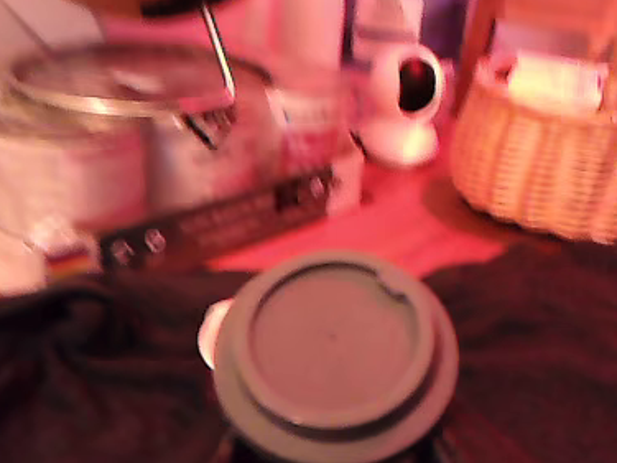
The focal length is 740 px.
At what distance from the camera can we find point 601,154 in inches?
22.66

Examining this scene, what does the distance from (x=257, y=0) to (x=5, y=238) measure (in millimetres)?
397

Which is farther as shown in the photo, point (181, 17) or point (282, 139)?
point (282, 139)

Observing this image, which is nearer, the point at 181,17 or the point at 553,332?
the point at 553,332

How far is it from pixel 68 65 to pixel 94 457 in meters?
0.317

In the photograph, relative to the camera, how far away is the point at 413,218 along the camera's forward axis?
656 millimetres

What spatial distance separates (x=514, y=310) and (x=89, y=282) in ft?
0.804

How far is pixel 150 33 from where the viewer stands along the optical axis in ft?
2.196

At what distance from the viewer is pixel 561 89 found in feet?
2.036

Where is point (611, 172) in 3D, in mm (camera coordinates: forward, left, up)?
(581, -235, 46)

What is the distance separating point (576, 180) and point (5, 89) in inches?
16.79

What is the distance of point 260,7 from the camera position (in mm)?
757

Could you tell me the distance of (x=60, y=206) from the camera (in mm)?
452

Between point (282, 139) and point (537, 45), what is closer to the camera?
point (282, 139)

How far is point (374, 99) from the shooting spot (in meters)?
0.763

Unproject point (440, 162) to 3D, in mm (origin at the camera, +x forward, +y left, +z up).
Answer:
(787, -139, 73)

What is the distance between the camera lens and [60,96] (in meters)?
0.478
